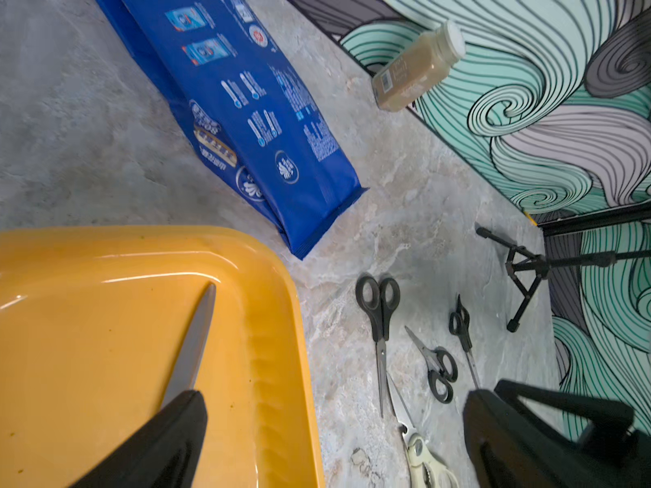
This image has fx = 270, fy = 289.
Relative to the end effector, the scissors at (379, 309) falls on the right.
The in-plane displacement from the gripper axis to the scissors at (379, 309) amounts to 49 mm to the right and 103 mm down.
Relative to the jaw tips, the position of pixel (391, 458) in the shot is lower.
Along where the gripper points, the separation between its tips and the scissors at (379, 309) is 178 mm.
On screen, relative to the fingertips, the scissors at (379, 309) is higher.
